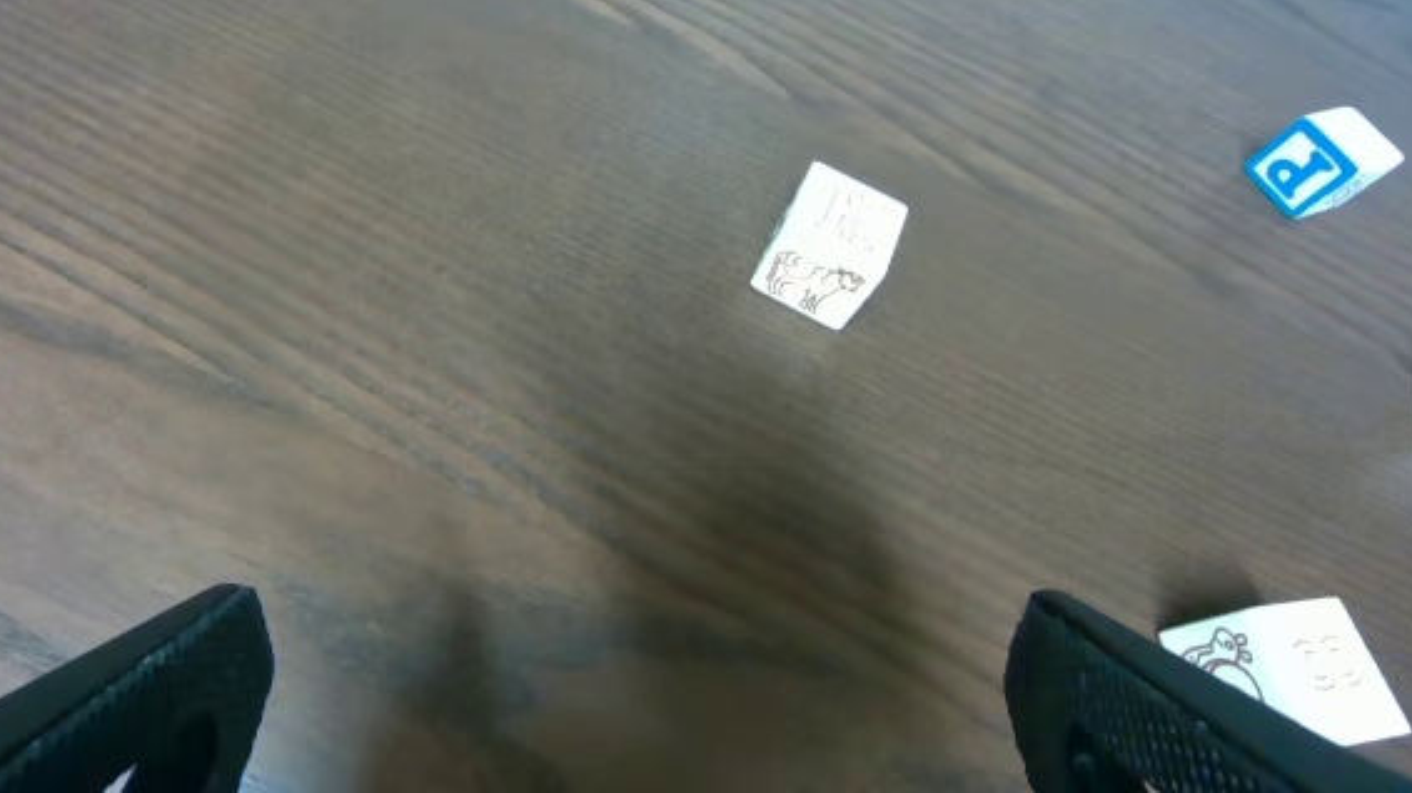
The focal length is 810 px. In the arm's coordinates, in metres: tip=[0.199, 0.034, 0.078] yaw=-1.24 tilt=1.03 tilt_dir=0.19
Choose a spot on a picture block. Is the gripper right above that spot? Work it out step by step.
Picture block: pixel (831, 248)
Going straight down, the gripper lands at: (531, 724)
Offset right in the picture ≈ 0.068 m
Offset up in the picture ≈ 0.116 m
Picture right, in the arm's axes = (cos(yaw), sin(yaw)) = (cos(-1.24), sin(-1.24)) = (0.325, -0.946)
Picture up, in the arm's axes = (-sin(yaw), cos(yaw)) = (0.946, 0.325)
Move = offset right × picture right + offset up × picture up = 0.068 × (0.325, -0.946) + 0.116 × (0.946, 0.325) = (0.132, -0.027) m
Goal = tip + move = (0.199, 0.034) + (0.132, -0.027) = (0.331, 0.007) m
Distance to move = √(0.132² + (-0.027)²) = 0.135 m
Lined up (within 0.02 m)? 0.135 ≥ 0.02, so no
